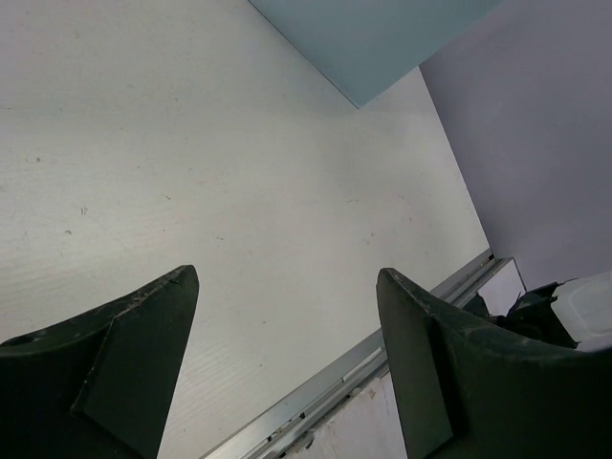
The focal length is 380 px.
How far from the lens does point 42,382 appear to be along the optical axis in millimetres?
62

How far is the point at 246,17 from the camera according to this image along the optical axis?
44.0cm

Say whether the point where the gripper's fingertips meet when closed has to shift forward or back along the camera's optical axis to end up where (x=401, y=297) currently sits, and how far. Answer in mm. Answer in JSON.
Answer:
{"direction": "back", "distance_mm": 34}

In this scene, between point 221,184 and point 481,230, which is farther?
point 481,230

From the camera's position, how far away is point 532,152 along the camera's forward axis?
26.70 inches

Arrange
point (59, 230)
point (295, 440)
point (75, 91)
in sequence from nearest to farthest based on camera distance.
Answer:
point (59, 230)
point (75, 91)
point (295, 440)

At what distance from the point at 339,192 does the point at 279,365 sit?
0.221 meters

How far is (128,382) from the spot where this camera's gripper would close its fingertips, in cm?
7.1

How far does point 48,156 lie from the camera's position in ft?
0.873

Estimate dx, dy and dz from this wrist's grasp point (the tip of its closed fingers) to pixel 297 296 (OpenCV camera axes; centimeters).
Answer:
(0.4, 4.7, 22.9)

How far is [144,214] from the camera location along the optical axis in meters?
0.301

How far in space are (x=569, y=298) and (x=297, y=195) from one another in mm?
332

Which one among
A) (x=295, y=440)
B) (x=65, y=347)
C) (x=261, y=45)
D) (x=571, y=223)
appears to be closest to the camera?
(x=65, y=347)

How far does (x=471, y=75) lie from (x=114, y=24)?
638 millimetres

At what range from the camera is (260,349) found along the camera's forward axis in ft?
1.101

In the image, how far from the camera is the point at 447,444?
8.0 centimetres

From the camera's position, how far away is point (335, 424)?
0.361 metres

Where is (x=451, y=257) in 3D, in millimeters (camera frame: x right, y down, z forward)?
(245, 39, 600)

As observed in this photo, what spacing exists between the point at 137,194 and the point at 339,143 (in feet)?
0.911

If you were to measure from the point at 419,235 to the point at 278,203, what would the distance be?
0.843ft

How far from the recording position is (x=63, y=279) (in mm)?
252

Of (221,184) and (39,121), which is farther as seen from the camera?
(221,184)

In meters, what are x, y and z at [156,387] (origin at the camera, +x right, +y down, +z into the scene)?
(-0.042, 0.046, 0.110)

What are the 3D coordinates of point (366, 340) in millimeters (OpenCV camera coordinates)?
(77, 123, 427)

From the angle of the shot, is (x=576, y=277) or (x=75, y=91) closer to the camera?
(x=75, y=91)

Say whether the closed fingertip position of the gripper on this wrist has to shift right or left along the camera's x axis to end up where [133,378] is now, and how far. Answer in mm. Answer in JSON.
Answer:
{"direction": "left", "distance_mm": 37}

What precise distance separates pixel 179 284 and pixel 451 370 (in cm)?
9.0
